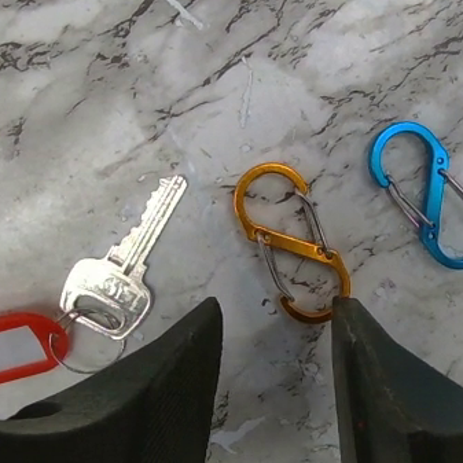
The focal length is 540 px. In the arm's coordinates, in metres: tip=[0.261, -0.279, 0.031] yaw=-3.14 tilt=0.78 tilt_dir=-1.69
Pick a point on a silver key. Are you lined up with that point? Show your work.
Silver key: at (110, 282)
Going straight down, the gripper lands at: (272, 296)
Gap right in the picture: about -0.047 m
Gap up in the picture: about 0.006 m
Picture right, in the arm's axes = (cos(yaw), sin(yaw)) = (cos(-3.14), sin(-3.14)) = (-1.000, -0.002)
Picture up, in the arm's axes = (-sin(yaw), cos(yaw)) = (0.002, -1.000)
Move = gap right * picture right + gap up * picture up = -0.047 * (-1.000, -0.002) + 0.006 * (0.002, -1.000) = (0.047, -0.006) m
Target = tip + move = (0.261, -0.279) + (0.047, -0.006) = (0.308, -0.285) m
Distance to move = sqrt(0.047^2 + (-0.006)^2) = 0.047 m
Lined up (within 0.02 m)? 0.047 >= 0.02, so no
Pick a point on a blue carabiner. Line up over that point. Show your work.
Blue carabiner: at (425, 220)
Going straight down, the gripper lands at: (272, 296)
Gap right in the picture: about 0.046 m
Gap up in the picture: about 0.024 m
Picture right, in the arm's axes = (cos(yaw), sin(yaw)) = (cos(-3.14), sin(-3.14)) = (-1.000, -0.002)
Picture up, in the arm's axes = (-sin(yaw), cos(yaw)) = (0.002, -1.000)
Move = gap right * picture right + gap up * picture up = 0.046 * (-1.000, -0.002) + 0.024 * (0.002, -1.000) = (-0.046, -0.024) m
Target = tip + move = (0.261, -0.279) + (-0.046, -0.024) = (0.215, -0.303) m
Distance to move = sqrt((-0.046)^2 + (-0.024)^2) = 0.052 m
Lined up before moving (within 0.02 m)? 0.052 >= 0.02, so no
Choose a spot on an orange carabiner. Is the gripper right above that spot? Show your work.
Orange carabiner: at (318, 252)
Going straight down, the gripper lands at: (272, 296)
Gap right in the picture: about 0.014 m
Gap up in the picture: about 0.014 m
Picture right, in the arm's axes = (cos(yaw), sin(yaw)) = (cos(-3.14), sin(-3.14)) = (-1.000, -0.002)
Picture up, in the arm's axes = (-sin(yaw), cos(yaw)) = (0.002, -1.000)
Move = gap right * picture right + gap up * picture up = 0.014 * (-1.000, -0.002) + 0.014 * (0.002, -1.000) = (-0.014, -0.014) m
Target = tip + move = (0.261, -0.279) + (-0.014, -0.014) = (0.247, -0.293) m
Distance to move = sqrt((-0.014)^2 + (-0.014)^2) = 0.01980 m
Lined up (within 0.02 m)? 0.01980 < 0.02, so yes
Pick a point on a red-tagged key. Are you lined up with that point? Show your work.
Red-tagged key: at (6, 348)
Going straight down, the gripper lands at: (272, 296)
Gap right in the picture: about -0.076 m
Gap up in the picture: about -0.012 m
Picture right, in the arm's axes = (cos(yaw), sin(yaw)) = (cos(-3.14), sin(-3.14)) = (-1.000, -0.002)
Picture up, in the arm's axes = (-sin(yaw), cos(yaw)) = (0.002, -1.000)
Move = gap right * picture right + gap up * picture up = -0.076 * (-1.000, -0.002) + (-0.012) * (0.002, -1.000) = (0.076, 0.012) m
Target = tip + move = (0.261, -0.279) + (0.076, 0.012) = (0.337, -0.267) m
Distance to move = sqrt(0.076^2 + 0.012^2) = 0.077 m
Lined up (within 0.02 m)? 0.077 >= 0.02, so no
